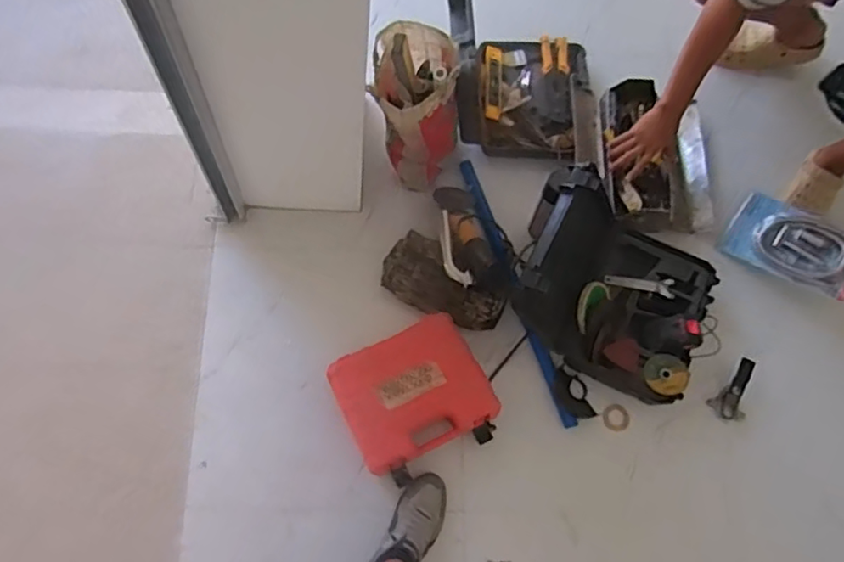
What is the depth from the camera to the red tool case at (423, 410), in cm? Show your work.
Edges: (351, 437), (485, 372)
True size across the view ~ 31.2 cm
Size in pixels = sqrt((485 - 351)**2 + (437 - 372)**2) = 149 px
Focal length ~ 590 px
Depth = focal length * true size / size in pixels = 590 * 31.2 / 149 = 123.5 cm
